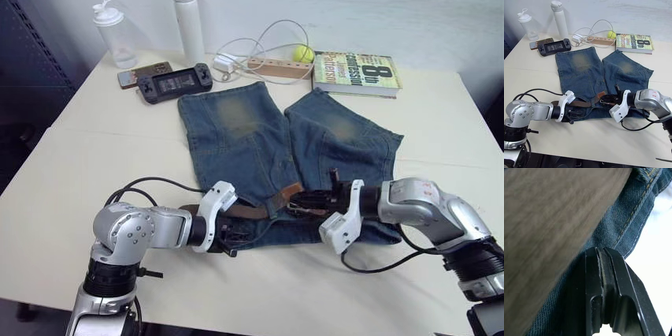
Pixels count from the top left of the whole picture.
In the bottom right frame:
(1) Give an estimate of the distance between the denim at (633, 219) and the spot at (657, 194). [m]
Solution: 0.060
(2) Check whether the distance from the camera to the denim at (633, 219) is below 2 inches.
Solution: No
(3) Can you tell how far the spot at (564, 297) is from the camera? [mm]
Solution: 63
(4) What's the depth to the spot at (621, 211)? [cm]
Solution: 10.3
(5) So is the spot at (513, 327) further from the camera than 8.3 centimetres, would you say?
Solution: No
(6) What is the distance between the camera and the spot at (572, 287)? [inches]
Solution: 2.4
